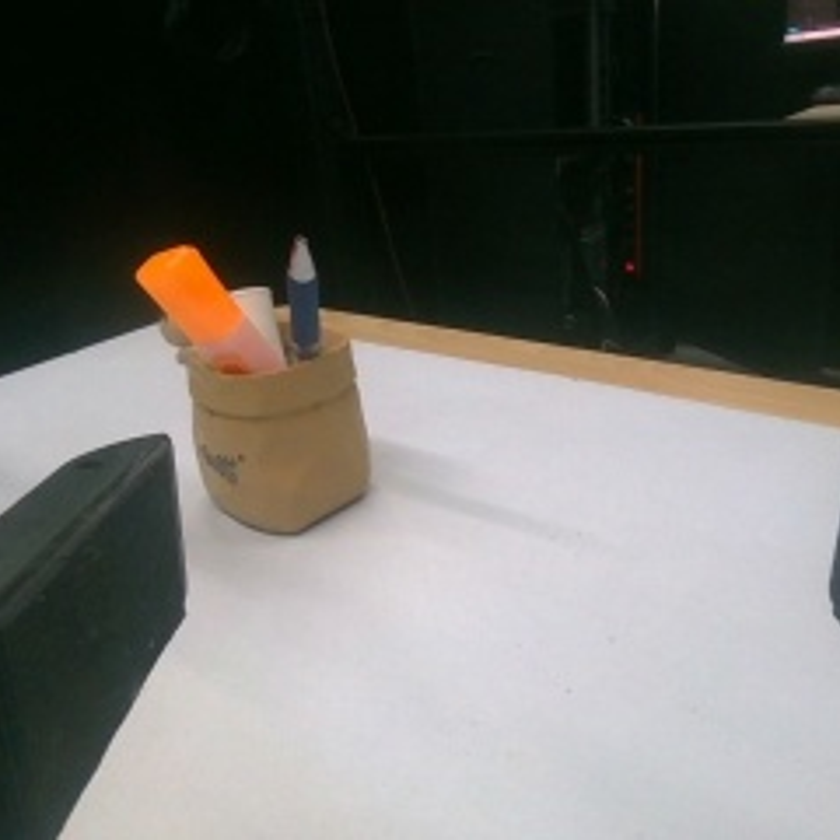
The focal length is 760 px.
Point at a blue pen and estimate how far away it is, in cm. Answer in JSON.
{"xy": [302, 285], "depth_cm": 27.8}
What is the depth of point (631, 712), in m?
0.230
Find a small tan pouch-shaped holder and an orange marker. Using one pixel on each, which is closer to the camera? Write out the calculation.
Small tan pouch-shaped holder: pixel (278, 421), depth ≈ 31.7 cm
Orange marker: pixel (180, 281), depth ≈ 28.6 cm
Comparison: 28.6 < 31.7
Answer: orange marker
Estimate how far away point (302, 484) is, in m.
0.331
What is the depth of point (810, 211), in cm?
163.9
